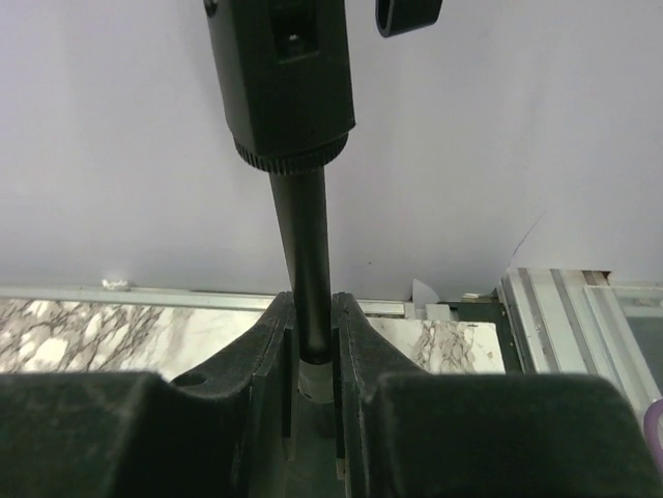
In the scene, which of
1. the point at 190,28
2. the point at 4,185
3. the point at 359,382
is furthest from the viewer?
the point at 4,185

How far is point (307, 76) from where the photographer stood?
7.2 cm

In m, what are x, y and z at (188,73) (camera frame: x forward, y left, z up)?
(0.215, 0.078, 0.095)

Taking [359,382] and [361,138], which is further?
[361,138]

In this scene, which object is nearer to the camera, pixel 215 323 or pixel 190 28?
pixel 190 28

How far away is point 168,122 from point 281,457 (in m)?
0.211

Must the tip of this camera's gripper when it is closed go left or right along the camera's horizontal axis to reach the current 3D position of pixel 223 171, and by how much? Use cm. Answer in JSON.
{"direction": "left", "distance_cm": 6.7}

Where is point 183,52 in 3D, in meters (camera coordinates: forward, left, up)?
(0.207, 0.077, 0.102)

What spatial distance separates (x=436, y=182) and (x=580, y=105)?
0.091 meters

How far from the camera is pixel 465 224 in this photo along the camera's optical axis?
0.304 m

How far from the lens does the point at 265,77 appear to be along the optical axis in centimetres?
6.9

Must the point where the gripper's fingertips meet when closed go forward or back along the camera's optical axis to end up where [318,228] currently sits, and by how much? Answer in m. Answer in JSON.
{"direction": "back", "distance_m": 0.046}

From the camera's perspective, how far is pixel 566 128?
23.9 cm

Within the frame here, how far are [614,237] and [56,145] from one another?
40.2cm

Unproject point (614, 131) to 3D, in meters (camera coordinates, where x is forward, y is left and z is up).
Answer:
(0.240, -0.167, 0.071)

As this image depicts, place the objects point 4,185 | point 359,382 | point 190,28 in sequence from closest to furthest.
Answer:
1. point 359,382
2. point 190,28
3. point 4,185

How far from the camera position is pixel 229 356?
8.9cm

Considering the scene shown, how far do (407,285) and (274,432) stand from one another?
11.72 inches

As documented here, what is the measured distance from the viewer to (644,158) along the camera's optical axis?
0.256m

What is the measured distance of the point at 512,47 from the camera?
20.2 cm

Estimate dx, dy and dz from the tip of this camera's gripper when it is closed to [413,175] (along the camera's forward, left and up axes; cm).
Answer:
(11.9, -5.8, 6.9)

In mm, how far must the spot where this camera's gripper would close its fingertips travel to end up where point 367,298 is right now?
238

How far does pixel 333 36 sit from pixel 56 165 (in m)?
0.267

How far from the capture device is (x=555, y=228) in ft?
1.011

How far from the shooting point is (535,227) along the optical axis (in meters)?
0.307

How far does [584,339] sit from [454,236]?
13.4 cm

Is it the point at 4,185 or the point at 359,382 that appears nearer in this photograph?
the point at 359,382
